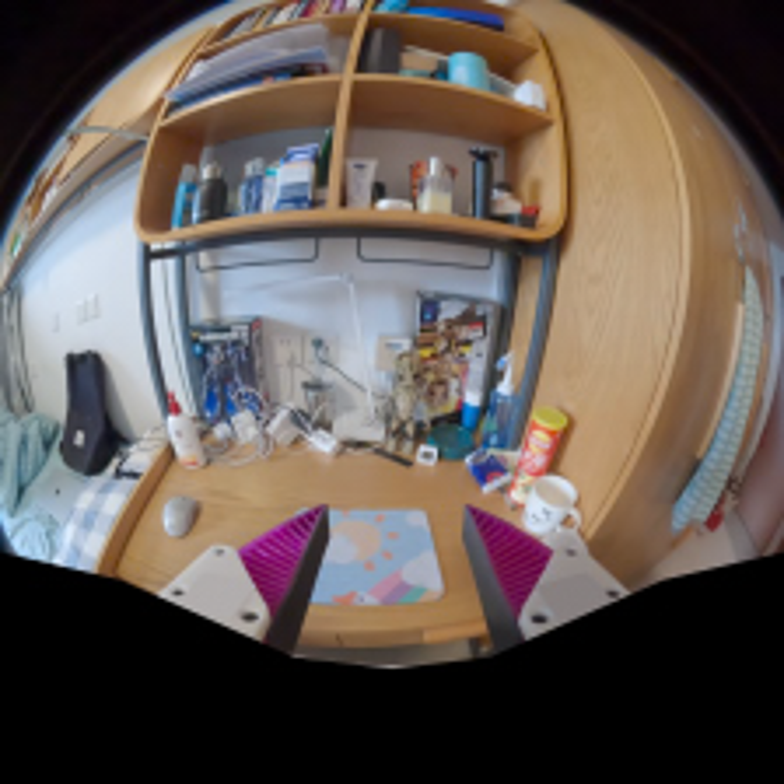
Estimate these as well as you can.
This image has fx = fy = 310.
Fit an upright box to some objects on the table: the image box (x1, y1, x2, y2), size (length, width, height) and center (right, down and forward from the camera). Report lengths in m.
1. white computer mouse: [164, 497, 200, 539]; [0.089, 0.070, 0.033]; [-0.429, 0.253, 0.472] m
2. white mug: [522, 476, 581, 536]; [0.120, 0.091, 0.092]; [0.314, 0.234, 0.517] m

